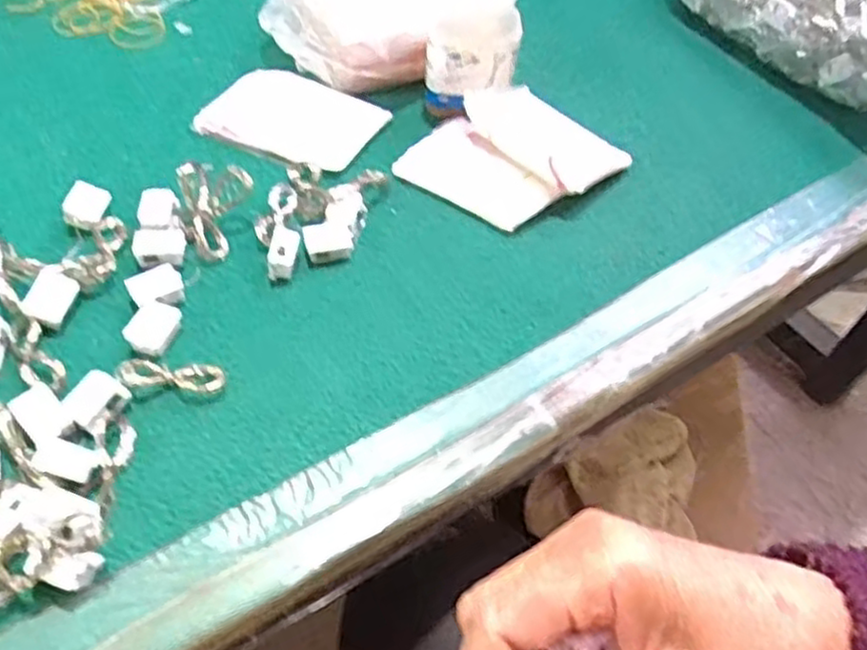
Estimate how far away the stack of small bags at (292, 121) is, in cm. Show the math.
Edges: (192, 127), (392, 114)
Real size ≈ 14.3 cm
Size in the image = √((392 - 192)² + (127 - 114)²) = 200 px
Focal length ≈ 730 px
Distance = focal length × real size / size in the image = 730 × 14.3 / 200 = 52.2 cm
